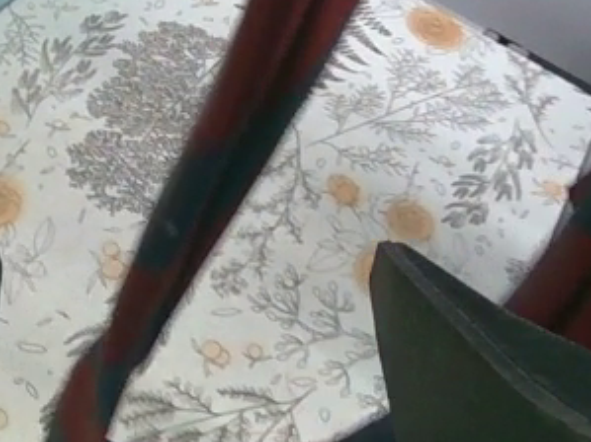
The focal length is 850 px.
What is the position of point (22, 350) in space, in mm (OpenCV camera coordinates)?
(-118, 56, 361)

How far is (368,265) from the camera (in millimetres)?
447

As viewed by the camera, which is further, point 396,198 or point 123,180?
point 396,198

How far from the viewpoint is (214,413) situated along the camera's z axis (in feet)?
1.223

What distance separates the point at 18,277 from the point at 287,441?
0.140 metres

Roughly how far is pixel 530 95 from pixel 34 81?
1.051 feet

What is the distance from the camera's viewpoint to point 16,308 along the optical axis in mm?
371

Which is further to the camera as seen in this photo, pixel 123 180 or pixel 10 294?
pixel 123 180

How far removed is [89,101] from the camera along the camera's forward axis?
0.454 meters

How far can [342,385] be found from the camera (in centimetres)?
40.1

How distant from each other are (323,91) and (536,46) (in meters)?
0.232

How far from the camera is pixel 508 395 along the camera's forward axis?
92mm

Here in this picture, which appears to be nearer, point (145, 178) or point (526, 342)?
point (526, 342)

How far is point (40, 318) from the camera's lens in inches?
14.62

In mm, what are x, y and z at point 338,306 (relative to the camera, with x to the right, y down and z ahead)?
(20, 41, 426)

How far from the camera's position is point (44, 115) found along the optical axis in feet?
1.440

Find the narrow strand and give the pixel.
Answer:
[289,6]
